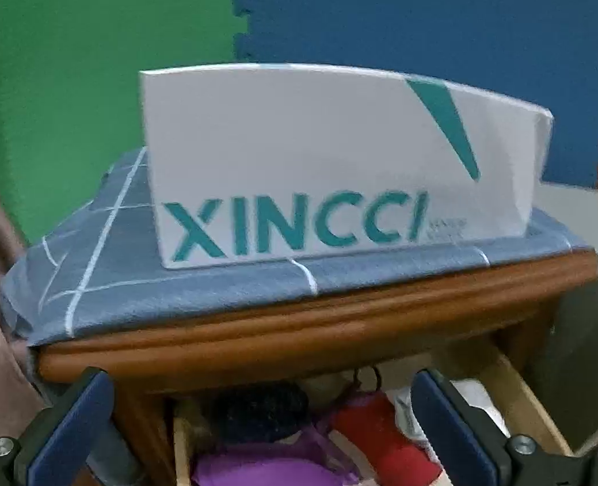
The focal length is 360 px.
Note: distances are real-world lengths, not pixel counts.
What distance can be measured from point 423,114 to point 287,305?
0.134 metres

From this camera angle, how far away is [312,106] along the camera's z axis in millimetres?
175

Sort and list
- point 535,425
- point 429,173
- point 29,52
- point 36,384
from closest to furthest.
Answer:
point 36,384, point 429,173, point 535,425, point 29,52

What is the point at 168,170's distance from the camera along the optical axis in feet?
0.572

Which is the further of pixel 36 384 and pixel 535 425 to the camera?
pixel 535 425

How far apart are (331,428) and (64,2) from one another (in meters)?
0.718

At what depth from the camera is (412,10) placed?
1.631 feet

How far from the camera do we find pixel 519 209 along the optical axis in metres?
0.252

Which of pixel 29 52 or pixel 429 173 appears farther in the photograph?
pixel 29 52

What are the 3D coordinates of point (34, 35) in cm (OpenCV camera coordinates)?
(-42.8, -36.4, 39.6)

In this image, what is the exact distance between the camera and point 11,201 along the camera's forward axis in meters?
0.496

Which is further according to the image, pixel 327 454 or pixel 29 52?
pixel 29 52

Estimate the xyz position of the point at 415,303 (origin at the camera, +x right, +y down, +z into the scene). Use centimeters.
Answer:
(6.9, 3.5, 19.9)

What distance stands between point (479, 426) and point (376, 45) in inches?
23.46

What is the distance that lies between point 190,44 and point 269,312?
19.22 inches

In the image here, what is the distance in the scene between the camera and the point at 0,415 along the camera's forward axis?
38.6 cm

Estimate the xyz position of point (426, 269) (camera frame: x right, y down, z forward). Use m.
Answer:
(0.077, 0.015, 0.205)

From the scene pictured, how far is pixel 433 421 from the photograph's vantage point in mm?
91

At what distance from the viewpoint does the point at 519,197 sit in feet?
0.803

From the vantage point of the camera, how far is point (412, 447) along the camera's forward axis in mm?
275

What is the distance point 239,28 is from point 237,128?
1.399ft

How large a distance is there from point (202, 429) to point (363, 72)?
33.6 cm

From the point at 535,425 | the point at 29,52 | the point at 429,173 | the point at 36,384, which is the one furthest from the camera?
the point at 29,52
